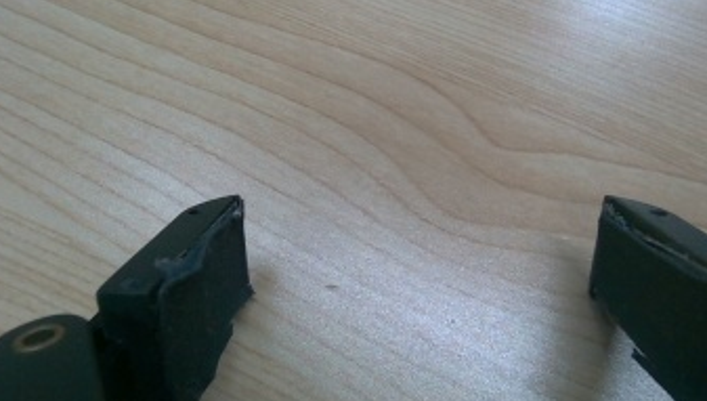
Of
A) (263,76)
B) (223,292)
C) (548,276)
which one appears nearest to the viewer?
(223,292)

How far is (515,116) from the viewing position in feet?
0.415

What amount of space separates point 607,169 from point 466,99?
4.3 cm

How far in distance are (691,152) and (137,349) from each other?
13.8 cm

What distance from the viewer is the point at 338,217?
0.114m

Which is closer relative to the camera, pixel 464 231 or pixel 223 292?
pixel 223 292

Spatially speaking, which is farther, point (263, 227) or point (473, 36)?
point (473, 36)

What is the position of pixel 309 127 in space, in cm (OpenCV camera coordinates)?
(-1.2, -2.0, 12.7)

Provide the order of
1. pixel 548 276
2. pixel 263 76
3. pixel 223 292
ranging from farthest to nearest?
pixel 263 76
pixel 548 276
pixel 223 292

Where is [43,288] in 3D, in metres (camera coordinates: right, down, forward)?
(-0.071, 0.020, 0.109)

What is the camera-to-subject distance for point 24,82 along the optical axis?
0.454ft

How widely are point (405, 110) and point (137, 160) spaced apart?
7.4 centimetres

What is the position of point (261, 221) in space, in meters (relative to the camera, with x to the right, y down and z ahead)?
(-0.023, 0.005, 0.114)

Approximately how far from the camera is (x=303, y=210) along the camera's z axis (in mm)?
115

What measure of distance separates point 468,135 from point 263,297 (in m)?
0.068

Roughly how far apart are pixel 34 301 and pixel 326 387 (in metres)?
0.070

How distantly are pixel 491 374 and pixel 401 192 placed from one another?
0.156ft

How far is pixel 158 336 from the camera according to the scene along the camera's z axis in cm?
6.2

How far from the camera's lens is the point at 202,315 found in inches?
2.88

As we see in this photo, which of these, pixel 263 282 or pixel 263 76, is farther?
pixel 263 76

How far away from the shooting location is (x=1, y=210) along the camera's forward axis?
0.391ft

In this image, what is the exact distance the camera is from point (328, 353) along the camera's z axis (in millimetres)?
99

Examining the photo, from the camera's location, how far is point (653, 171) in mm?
117
